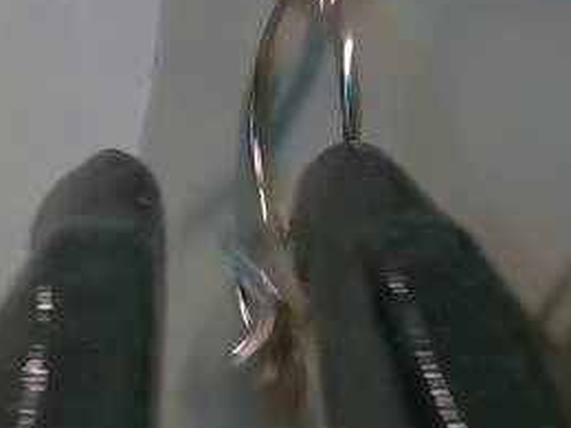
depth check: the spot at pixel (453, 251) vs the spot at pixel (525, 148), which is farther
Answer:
the spot at pixel (525, 148)
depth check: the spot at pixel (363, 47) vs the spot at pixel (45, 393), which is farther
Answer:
the spot at pixel (363, 47)
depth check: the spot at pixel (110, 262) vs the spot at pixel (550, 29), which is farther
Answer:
the spot at pixel (550, 29)
